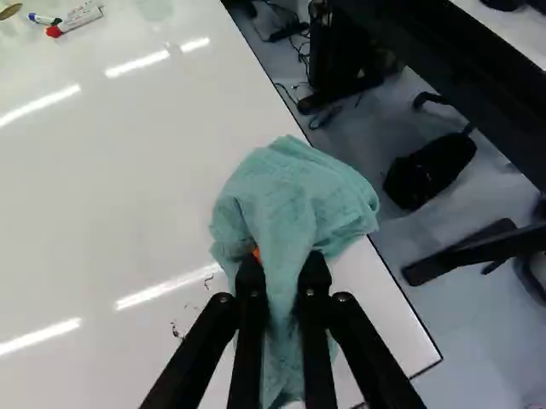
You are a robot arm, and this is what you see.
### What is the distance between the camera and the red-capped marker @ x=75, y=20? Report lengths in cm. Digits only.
39.6

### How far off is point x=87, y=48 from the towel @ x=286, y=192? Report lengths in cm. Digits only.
52.2

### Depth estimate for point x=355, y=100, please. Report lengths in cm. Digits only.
130.3

